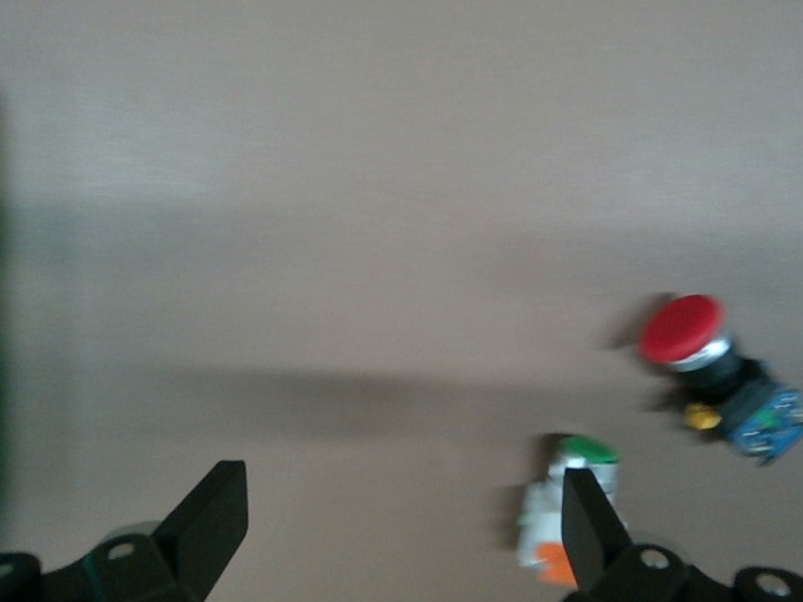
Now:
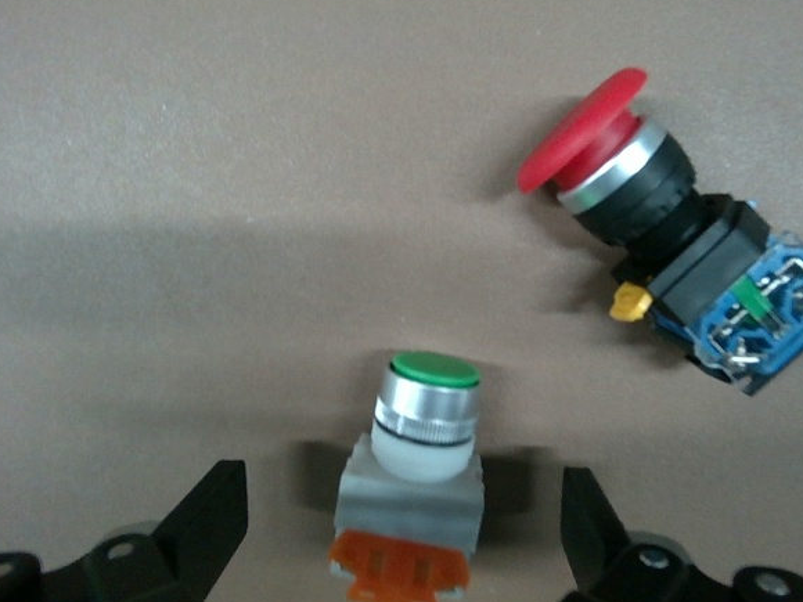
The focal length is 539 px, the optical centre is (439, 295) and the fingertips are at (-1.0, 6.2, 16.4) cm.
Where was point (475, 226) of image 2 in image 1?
[601, 363]
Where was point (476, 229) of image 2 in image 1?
[602, 365]
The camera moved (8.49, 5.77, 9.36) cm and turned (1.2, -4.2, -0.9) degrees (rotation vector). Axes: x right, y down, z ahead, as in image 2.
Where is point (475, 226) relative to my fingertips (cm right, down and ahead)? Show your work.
In image 1: (601, 363)
Lens distortion: small
Corrected for the turn = (601, 363) rotated by (-1.2, 4.2, 0.9) degrees = (644, 379)
Shift in x = 644 - 475 = 169 px
Pixels from centre = 644 - 439 = 205 px
Depth = (focal length × move right - pixels from centre × move ahead) / shift = (539 × 8.49 - 205 × 9.36) / 169 = (4576.11 - 1918.8) / 169 = 2657.31 / 169 = 15.7 cm
Right of the camera = (x - centre x) × depth / focal length = (475 - 439) × 15.7 / 539 = 1.0 cm
Down from the camera = (y - centre y) × depth / focal length = (226 - 295) × 15.7 / 539 = -2.0 cm
Offset = (right, down, depth) - fingertips = (1.0, -2.0, 15.7) - (-1.0, 6.2, 16.4) = (2.0, -8.2, -0.7) cm
Between the fingers? no
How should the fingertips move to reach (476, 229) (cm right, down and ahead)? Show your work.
In image 1: (602, 365)
Lens distortion: small
Corrected for the turn = (602, 365) rotated by (-1.2, 4.2, 0.9) degrees = (646, 381)
Shift in x = 646 - 476 = 170 px
Pixels from centre = 646 - 439 = 207 px
Depth = (focal length × move right - pixels from centre × move ahead) / shift = (539 × 8.49 - 207 × 9.36) / 170 = (4576.11 - 1937.52) / 170 = 2638.59 / 170 = 15.5 cm
Right of the camera = (x - centre x) × depth / focal length = (476 - 439) × 15.5 / 539 = 1.1 cm
Down from the camera = (y - centre y) × depth / focal length = (229 - 295) × 15.5 / 539 = -1.9 cm
Offset = (right, down, depth) - fingertips = (1.1, -1.9, 15.5) - (-1.0, 6.2, 16.4) = (2.1, -8.1, -0.9) cm
Between the fingers? no
